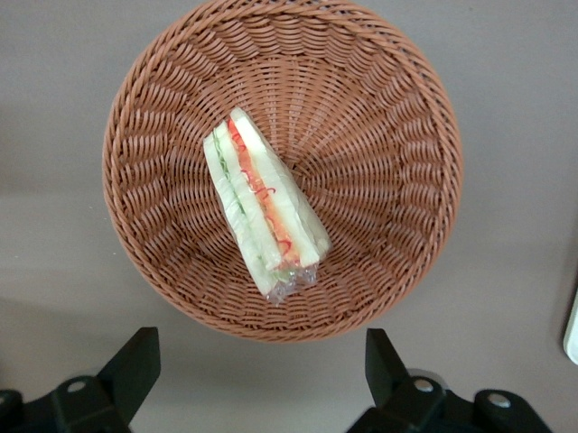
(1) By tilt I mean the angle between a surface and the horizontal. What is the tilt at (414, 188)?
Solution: 66°.
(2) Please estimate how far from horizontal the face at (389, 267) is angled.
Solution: 61°.
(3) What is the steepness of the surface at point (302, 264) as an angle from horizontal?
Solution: 18°.
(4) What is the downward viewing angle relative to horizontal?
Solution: 72°.
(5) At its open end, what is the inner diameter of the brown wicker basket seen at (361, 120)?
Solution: 274 millimetres.
